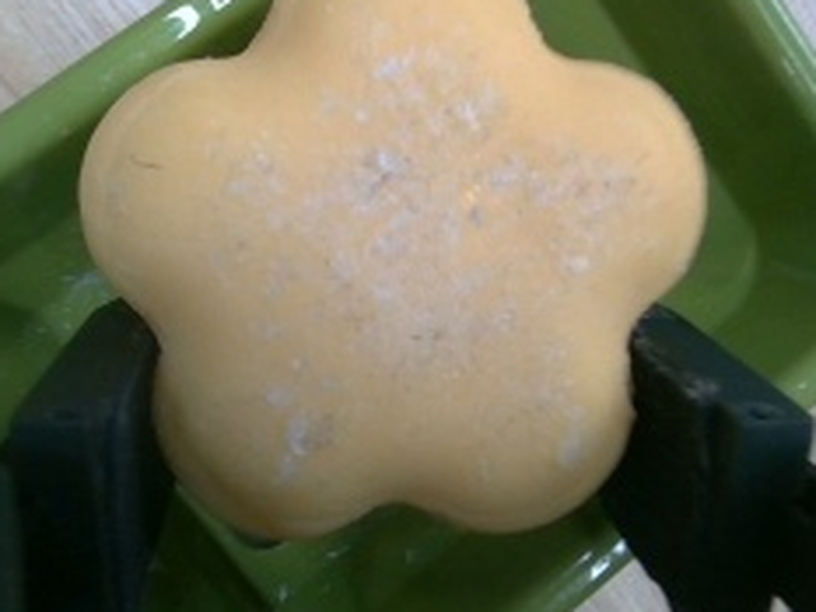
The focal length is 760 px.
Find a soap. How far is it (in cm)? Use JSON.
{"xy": [390, 236], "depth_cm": 6.9}
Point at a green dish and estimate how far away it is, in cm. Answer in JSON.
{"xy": [800, 197], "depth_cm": 11.3}
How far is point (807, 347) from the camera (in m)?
0.10
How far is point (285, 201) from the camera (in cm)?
6.8
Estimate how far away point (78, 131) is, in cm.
8.9
